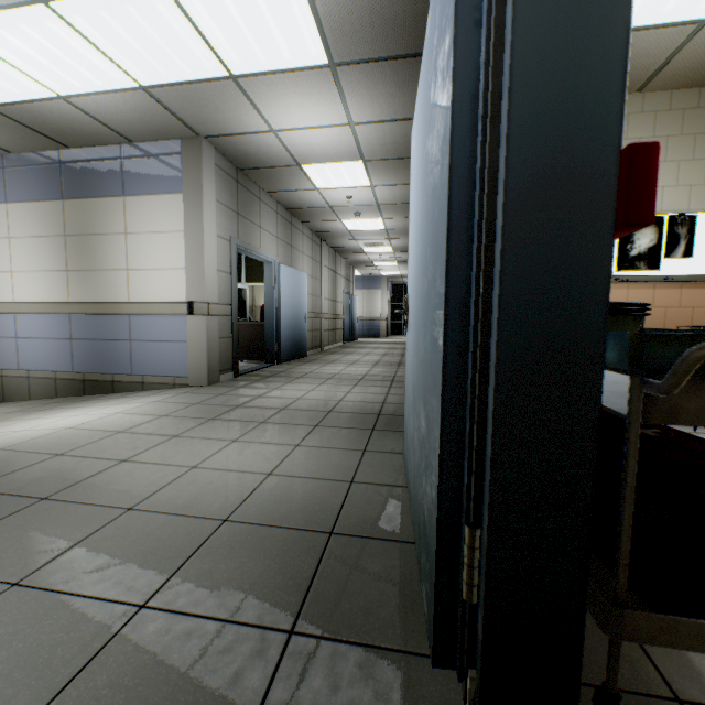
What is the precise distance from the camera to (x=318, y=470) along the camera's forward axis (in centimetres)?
217

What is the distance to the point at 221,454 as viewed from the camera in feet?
7.92

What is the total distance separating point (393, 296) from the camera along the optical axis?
72.3 ft

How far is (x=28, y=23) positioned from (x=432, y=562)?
15.5 ft

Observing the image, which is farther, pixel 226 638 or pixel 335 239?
pixel 335 239

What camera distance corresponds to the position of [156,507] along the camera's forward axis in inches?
68.1

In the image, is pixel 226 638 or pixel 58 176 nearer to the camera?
pixel 226 638

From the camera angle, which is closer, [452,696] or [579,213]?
[579,213]

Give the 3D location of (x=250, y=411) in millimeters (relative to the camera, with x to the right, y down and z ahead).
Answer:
(-1027, 594, 3553)

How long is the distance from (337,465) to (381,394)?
2226mm

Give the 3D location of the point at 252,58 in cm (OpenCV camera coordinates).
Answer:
(-91, -268, 322)

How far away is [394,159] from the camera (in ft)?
17.0

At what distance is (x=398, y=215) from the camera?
791cm

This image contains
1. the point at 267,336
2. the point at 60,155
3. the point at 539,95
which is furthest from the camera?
the point at 267,336

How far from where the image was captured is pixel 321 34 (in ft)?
9.68

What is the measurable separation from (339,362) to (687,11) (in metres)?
6.42

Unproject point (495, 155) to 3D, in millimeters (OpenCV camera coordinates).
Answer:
(298, -410, 735)

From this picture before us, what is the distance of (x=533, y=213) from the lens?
26.9 inches

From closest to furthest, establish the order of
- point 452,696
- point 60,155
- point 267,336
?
1. point 452,696
2. point 60,155
3. point 267,336

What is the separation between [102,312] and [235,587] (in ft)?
16.9

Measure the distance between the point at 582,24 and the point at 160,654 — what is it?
68.7 inches

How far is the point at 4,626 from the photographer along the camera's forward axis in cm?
105

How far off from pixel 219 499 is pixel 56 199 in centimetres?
569
